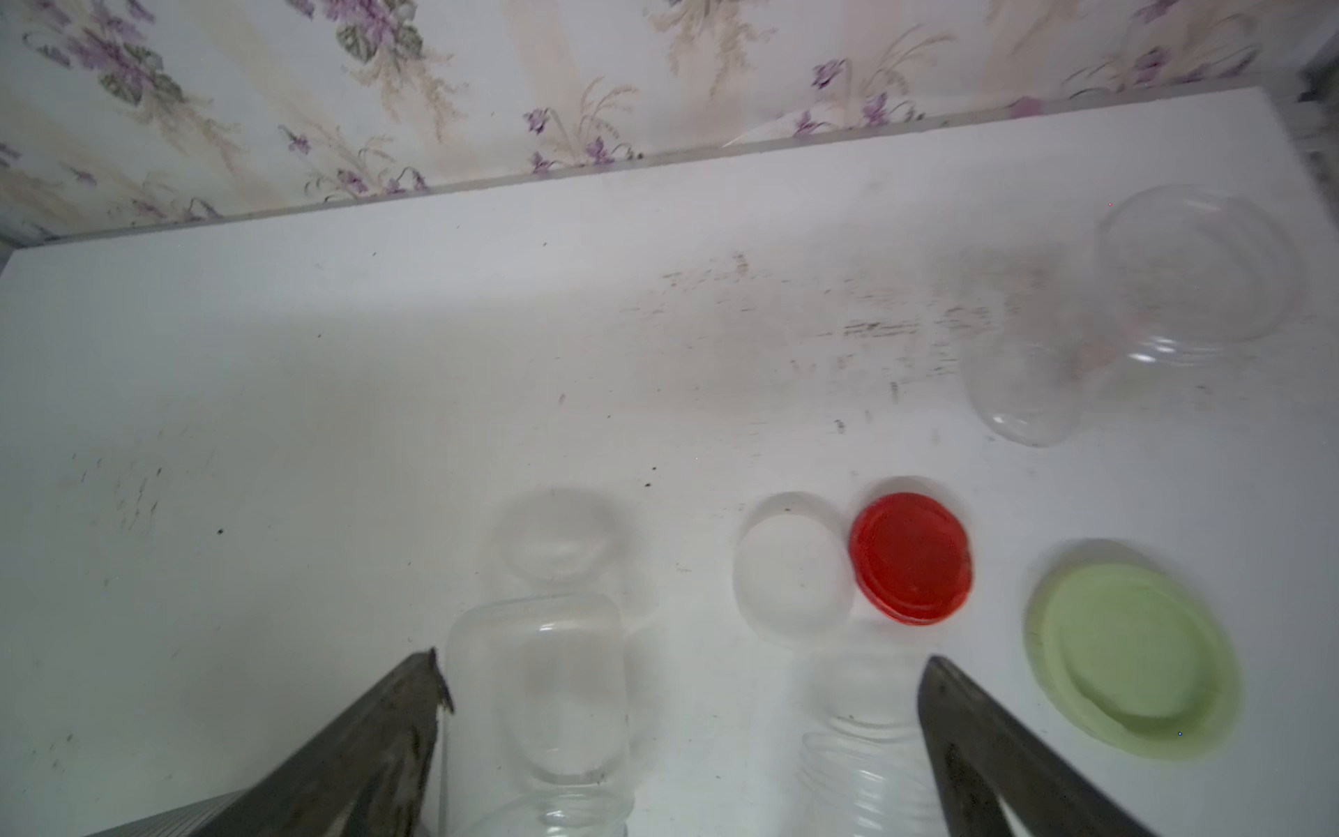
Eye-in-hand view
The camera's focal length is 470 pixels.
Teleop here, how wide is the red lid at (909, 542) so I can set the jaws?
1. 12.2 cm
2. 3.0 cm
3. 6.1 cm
3
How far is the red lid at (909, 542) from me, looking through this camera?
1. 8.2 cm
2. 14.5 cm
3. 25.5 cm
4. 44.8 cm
3
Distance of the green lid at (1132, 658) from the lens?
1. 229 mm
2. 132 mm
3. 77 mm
1
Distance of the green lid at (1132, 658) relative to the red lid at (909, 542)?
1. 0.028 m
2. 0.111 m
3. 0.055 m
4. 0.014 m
2
